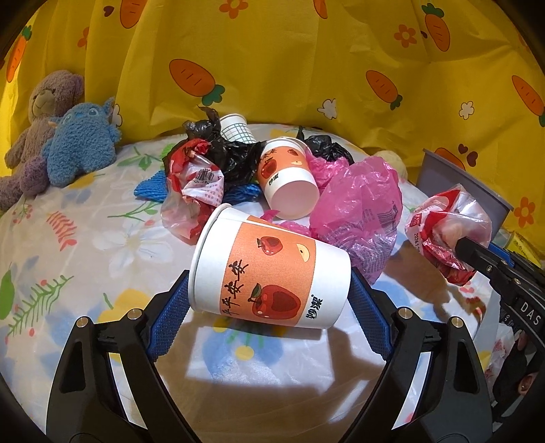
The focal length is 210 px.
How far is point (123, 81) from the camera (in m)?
0.28
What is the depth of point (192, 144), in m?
0.19
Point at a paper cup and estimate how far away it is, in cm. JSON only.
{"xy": [252, 270], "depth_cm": 9.5}
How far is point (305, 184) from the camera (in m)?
0.20
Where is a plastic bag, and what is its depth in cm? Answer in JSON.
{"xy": [443, 223], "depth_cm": 11.9}
